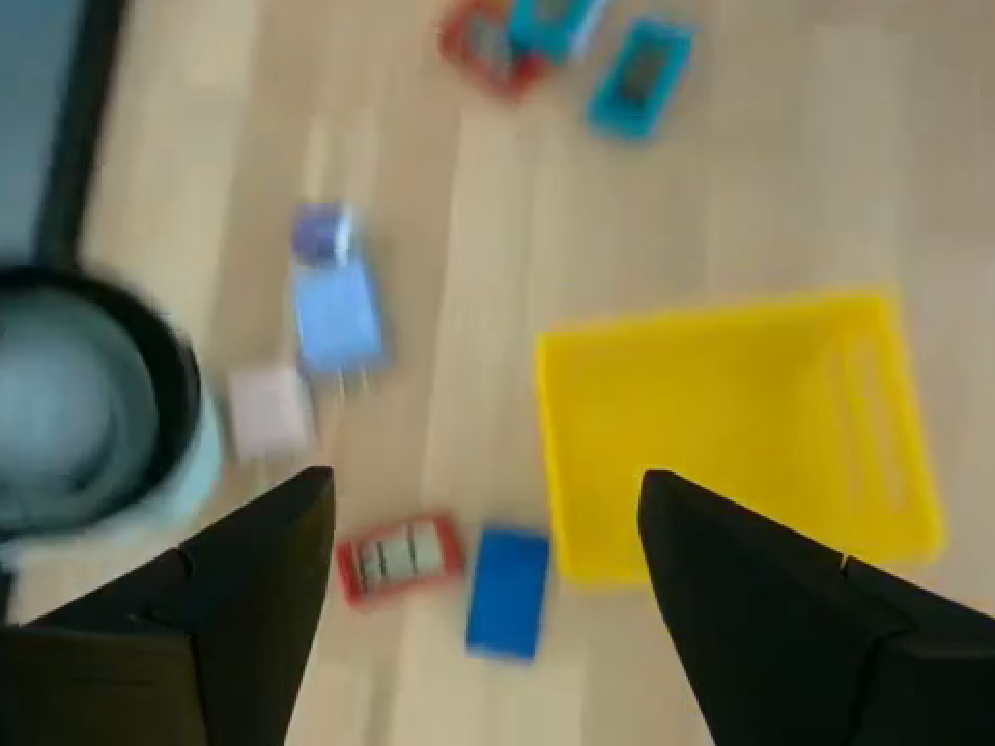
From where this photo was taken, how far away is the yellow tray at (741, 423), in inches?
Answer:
13.3in.
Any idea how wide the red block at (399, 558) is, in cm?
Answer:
3.5cm.
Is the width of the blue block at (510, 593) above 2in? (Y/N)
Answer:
N.
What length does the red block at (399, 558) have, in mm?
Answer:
68mm.
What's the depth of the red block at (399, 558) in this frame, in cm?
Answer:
34.8cm.
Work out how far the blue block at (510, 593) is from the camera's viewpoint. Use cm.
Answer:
33.1cm.
